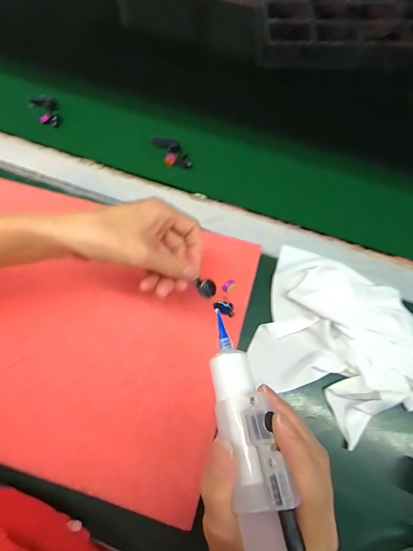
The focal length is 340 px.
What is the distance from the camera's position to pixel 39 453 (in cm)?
29.5

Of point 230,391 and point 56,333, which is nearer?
point 230,391

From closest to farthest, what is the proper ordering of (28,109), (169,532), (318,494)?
(318,494) < (169,532) < (28,109)

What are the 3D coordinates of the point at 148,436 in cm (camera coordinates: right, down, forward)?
(-5.1, 14.1, 29.9)

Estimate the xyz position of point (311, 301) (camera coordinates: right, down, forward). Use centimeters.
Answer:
(10.0, 2.5, 33.5)

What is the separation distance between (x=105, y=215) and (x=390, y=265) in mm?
290

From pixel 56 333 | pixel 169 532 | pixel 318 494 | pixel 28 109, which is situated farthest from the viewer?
pixel 28 109

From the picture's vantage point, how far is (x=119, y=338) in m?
0.327

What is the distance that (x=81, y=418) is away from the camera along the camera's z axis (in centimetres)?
30.5

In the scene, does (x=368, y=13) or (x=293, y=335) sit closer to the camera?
(x=293, y=335)

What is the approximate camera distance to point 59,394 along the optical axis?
31.2 centimetres

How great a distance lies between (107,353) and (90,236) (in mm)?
134

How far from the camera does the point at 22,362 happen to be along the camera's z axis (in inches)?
12.74

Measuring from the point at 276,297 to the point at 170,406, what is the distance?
0.478 feet

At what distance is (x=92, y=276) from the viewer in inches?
13.56

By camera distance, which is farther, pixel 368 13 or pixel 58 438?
pixel 368 13

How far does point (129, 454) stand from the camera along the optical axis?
294 mm

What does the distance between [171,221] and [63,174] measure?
0.622 ft

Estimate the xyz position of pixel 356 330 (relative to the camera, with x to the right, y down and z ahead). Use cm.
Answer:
(13.6, 5.0, 32.1)

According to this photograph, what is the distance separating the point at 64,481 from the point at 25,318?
15.3cm

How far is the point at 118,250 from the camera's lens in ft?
0.798

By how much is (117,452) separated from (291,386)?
0.546ft

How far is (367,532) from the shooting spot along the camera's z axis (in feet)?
1.024
